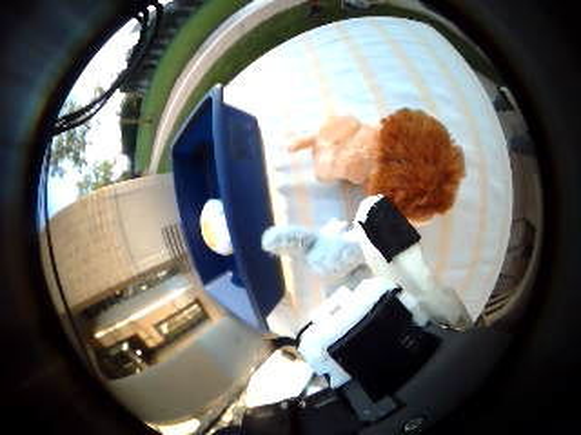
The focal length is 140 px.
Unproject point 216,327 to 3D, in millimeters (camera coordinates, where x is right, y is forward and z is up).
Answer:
(-2204, 3078, -3417)

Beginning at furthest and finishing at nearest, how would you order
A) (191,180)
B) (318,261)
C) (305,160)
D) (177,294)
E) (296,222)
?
(177,294), (191,180), (296,222), (305,160), (318,261)

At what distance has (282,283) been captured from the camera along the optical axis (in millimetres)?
257

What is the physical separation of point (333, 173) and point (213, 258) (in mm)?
367

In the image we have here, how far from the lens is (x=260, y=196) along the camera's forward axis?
209mm

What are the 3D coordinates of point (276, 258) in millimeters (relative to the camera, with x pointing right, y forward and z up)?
(-24, 244, -80)

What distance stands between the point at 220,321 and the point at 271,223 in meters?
4.965

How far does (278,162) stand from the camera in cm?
20.7

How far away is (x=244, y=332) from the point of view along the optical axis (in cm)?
278.2

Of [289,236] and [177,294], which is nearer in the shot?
[289,236]

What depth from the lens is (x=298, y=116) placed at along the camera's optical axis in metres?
0.170

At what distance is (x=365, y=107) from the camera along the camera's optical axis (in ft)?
0.404

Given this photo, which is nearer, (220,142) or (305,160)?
(220,142)

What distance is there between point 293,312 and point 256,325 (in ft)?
0.368

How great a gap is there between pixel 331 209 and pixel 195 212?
0.315m

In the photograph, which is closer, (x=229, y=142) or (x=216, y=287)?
(x=229, y=142)

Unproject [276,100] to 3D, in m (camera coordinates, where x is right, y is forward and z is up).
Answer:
(-0.021, 0.180, 0.183)

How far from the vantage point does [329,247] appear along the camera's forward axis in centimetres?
11.6

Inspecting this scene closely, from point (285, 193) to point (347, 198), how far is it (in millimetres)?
93

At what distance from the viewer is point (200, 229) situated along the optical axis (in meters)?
0.312

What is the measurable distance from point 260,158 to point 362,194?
6.28 inches

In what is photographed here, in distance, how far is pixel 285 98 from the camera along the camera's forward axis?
171 mm

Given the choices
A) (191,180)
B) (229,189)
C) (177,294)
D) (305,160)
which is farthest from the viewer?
(177,294)
